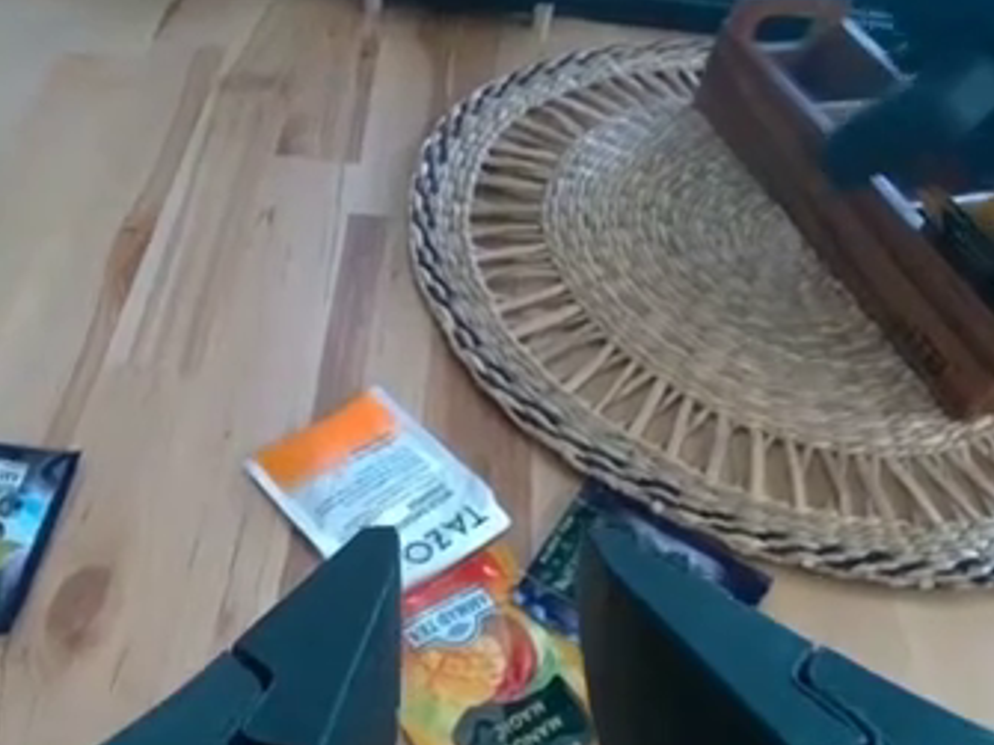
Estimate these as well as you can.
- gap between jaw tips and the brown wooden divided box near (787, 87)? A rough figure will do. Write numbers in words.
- Seventeen inches
